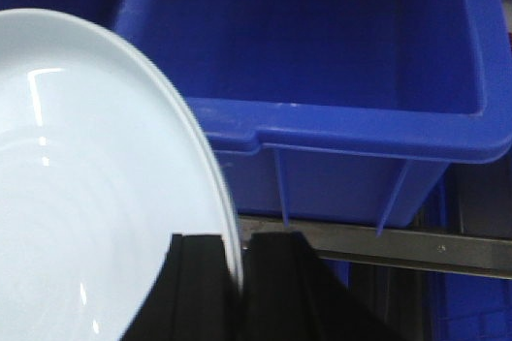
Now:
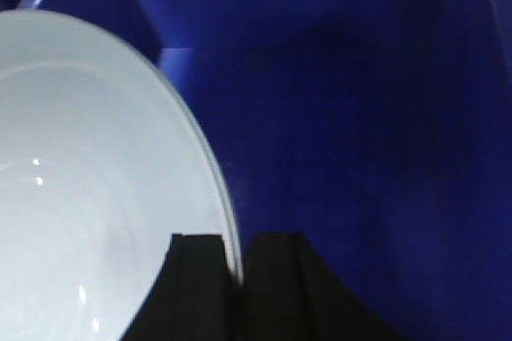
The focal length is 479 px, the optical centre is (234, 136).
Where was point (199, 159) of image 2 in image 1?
moved
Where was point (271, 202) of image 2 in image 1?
[258, 0]
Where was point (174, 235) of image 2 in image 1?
on the gripper
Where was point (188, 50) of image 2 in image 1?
out of view
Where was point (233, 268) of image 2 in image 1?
on the gripper
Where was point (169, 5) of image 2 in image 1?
out of view
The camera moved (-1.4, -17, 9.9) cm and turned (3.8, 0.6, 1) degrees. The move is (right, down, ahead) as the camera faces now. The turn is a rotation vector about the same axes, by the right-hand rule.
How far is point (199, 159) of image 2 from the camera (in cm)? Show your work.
Match in image 1: it moved, so can't triangulate
Estimated depth ≈ 12.2 cm
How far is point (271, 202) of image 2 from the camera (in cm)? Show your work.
Match in image 1: (258, 0)
Lens distortion: small
With the camera's turn undone = (258, 0) rotated by (-3.8, -0.6, -1) degrees = (251, 33)
Shift in y = 33 - 202 = -169 px
Pixels from centre = 33 - 136 = -103 px
Depth = (focal length · move down - pixels from centre · move ahead) / shift = (479 · (-17) - (-103) · 9.9) / (-169) = (-8143 - (-1019.7)) / (-169) = -7123.3 / (-169) = 42.1 cm
